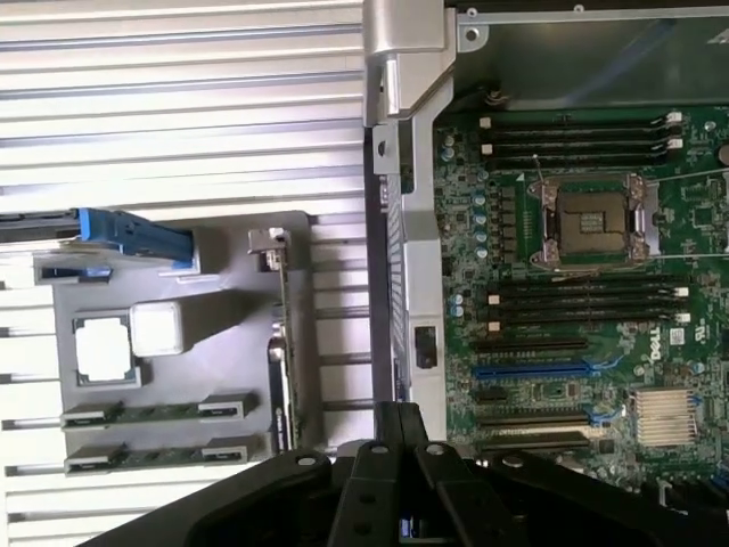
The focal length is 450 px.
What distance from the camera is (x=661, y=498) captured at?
358 mm

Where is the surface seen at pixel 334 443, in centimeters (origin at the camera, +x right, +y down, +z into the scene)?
(-2.5, 14.2, 38.4)

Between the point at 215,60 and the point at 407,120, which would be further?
the point at 215,60

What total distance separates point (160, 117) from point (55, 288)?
0.553ft

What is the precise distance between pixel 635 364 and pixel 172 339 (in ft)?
1.138

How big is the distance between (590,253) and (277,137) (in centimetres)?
27.5

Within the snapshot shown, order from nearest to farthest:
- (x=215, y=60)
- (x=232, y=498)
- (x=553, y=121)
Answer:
(x=232, y=498) < (x=553, y=121) < (x=215, y=60)

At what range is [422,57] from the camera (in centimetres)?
21.0

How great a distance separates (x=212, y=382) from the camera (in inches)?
14.65

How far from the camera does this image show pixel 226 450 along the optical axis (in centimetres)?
35.4

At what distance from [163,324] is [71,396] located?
0.695 feet

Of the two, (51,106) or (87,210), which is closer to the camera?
(87,210)

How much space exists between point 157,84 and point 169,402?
270 mm

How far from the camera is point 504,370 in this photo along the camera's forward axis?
358mm

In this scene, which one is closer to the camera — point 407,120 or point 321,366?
point 407,120

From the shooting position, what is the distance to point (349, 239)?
1.249ft

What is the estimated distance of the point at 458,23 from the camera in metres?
0.209

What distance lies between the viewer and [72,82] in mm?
380

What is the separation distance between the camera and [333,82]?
1.242 ft

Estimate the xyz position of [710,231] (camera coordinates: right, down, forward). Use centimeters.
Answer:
(27.9, -3.8, 35.7)

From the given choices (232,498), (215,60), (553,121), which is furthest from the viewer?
(215,60)

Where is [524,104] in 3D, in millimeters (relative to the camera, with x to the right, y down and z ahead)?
(126, -136, 348)

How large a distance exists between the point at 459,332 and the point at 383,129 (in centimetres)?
19.3
